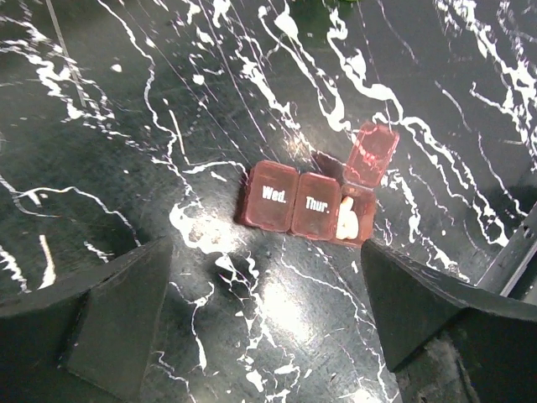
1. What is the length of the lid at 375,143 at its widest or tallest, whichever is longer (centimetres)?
3.9 cm.
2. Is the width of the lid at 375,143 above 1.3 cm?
Yes.
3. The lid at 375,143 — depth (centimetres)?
20.8 cm.
